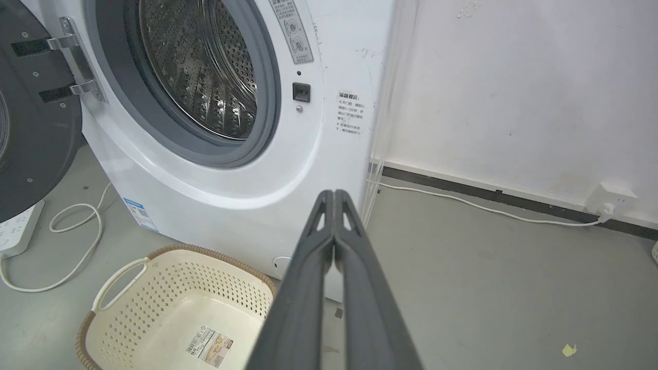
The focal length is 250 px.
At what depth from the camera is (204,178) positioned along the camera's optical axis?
489 mm

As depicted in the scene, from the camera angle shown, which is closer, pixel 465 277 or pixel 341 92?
pixel 341 92

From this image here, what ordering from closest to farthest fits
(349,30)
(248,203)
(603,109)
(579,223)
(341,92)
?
(349,30), (341,92), (248,203), (603,109), (579,223)

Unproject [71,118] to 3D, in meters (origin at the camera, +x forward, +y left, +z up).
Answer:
(0.427, 0.449, 0.112)

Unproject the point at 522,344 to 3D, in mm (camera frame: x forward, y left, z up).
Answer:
(527, -430, -355)

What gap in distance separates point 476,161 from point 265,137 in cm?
72.0

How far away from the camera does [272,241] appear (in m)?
0.501

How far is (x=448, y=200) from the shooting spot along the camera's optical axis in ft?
2.833

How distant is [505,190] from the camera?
0.814 metres

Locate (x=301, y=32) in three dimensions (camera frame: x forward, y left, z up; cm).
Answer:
(27.0, 2.7, 16.3)

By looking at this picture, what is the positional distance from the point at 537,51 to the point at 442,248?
561 mm

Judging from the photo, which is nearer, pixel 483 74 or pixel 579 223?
pixel 483 74

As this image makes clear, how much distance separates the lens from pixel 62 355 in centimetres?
48.5

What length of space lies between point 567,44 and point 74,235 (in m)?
1.414

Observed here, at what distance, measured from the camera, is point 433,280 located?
25.31 inches

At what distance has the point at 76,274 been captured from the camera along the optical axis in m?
0.622

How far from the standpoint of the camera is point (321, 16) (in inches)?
9.35

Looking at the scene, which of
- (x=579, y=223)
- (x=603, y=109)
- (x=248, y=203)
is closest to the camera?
(x=248, y=203)

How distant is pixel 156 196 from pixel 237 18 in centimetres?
45.5

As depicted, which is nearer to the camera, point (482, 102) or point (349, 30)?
point (349, 30)

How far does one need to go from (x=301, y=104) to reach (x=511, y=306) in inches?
26.91

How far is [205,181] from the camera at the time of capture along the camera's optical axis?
19.43 inches

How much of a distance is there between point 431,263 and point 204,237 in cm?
59.1
